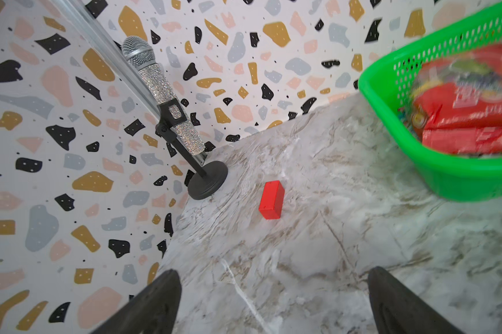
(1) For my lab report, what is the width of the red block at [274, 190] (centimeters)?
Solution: 3.6 cm wide.
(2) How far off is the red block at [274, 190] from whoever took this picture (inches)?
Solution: 13.1 in.
